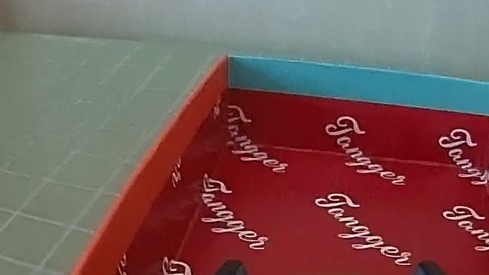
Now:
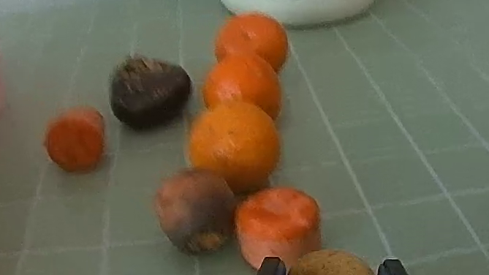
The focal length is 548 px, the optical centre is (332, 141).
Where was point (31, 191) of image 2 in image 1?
out of view
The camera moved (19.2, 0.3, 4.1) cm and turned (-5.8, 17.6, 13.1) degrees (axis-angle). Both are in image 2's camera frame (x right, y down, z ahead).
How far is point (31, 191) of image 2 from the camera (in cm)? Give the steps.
Match in image 1: out of view, so can't triangulate
Estimated depth ≈ 23.0 cm
